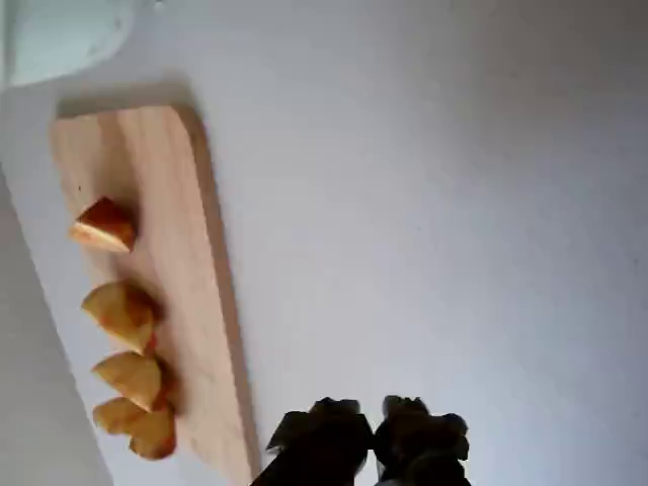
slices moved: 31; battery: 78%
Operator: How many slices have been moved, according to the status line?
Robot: 31 slices have been moved.
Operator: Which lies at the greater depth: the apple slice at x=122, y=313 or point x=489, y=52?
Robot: The apple slice at x=122, y=313.
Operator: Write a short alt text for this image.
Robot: Fruit wedges on a wooden board, seen from above a dark gripper.
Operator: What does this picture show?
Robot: It shows pieces of cut fruit, which look like apple, on and beside a light wooden board on a pale surface, with a dark gripper at the bottom edge.
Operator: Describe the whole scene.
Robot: A pale surface fills most of the view, with a light wooden board lying at an angle on the left. Several cut fruit wedges with reddish skin and yellowish flesh run along the board and over its edge. Part of a whitish object shows in the top left corner, and the dark tips of a gripper reach in from the bottom.
